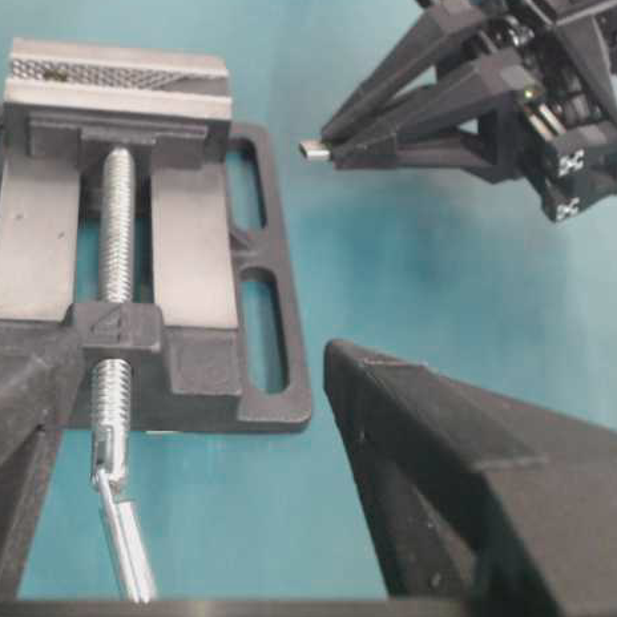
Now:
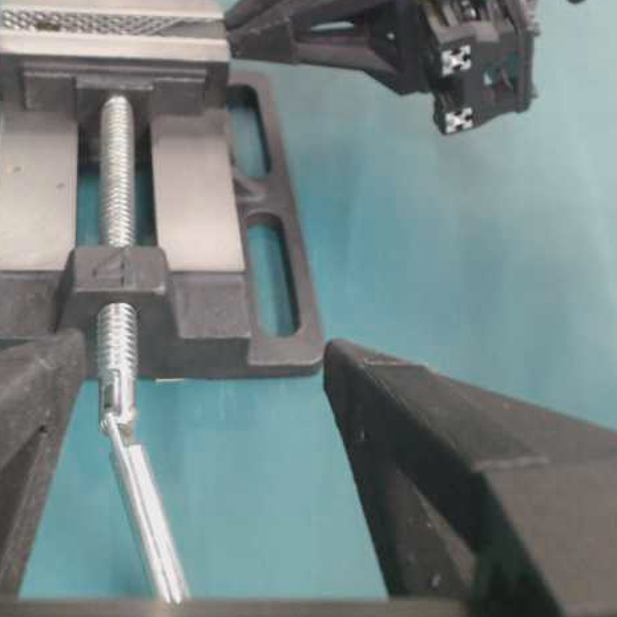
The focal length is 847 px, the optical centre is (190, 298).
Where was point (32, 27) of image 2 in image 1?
[40, 76]
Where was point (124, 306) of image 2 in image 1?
[119, 362]
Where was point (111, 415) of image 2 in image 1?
[102, 472]
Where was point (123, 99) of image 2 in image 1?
[125, 152]
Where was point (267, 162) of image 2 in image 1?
[263, 216]
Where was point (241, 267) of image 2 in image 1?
[234, 324]
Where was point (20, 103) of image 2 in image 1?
[25, 149]
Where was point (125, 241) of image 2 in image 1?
[123, 296]
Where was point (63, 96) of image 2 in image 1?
[67, 145]
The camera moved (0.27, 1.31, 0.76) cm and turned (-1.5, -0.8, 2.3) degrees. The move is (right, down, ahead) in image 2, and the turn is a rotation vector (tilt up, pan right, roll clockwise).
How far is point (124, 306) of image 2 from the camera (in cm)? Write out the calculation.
Match in image 1: (119, 362)
Lens distortion: small
Without the rotation = (119, 362) rotated by (1.5, 0.8, -2.3) degrees = (133, 342)
Disparity in y = 342 - 306 = 36 px
Pixels from centre = 342 - 298 = 44 px
Depth = (focal length × move down - pixels from centre × move ahead) / disparity = (847 × 1.31 - 44 × 0.76) / 36 = (1109.57 - 33.44) / 36 = 1076.13 / 36 = 29.9 cm
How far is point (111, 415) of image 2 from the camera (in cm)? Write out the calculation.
Match in image 1: (102, 472)
Lens distortion: small
Without the rotation = (102, 472) rotated by (1.5, 0.8, -2.3) degrees = (121, 452)
Disparity in y = 452 - 415 = 37 px
Pixels from centre = 452 - 298 = 154 px
Depth = (focal length × move down - pixels from centre × move ahead) / disparity = (847 × 1.31 - 154 × 0.76) / 37 = (1109.57 - 117.04) / 37 = 992.53 / 37 = 26.8 cm
